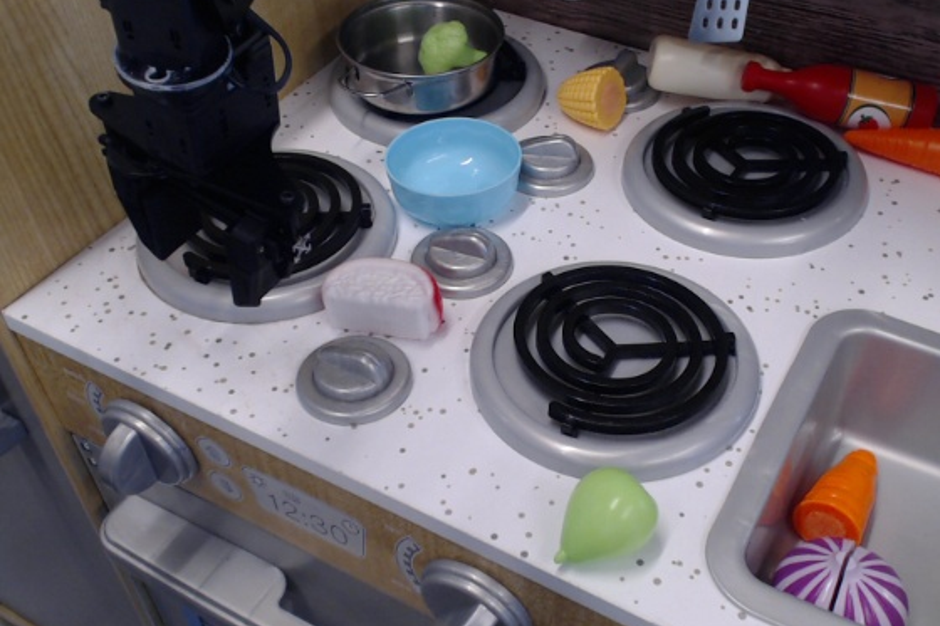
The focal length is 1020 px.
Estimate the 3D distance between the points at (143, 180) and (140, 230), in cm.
3.0
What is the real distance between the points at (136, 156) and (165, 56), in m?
0.07
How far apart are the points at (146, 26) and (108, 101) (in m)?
0.08
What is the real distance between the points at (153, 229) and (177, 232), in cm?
1.6
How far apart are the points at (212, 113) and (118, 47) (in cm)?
3.7
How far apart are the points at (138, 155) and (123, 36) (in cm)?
7.5
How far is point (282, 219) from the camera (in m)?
0.38
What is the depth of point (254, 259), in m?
0.39
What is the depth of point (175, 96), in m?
0.35
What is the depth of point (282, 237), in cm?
39.1
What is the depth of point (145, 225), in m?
0.42
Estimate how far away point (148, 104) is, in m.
0.37
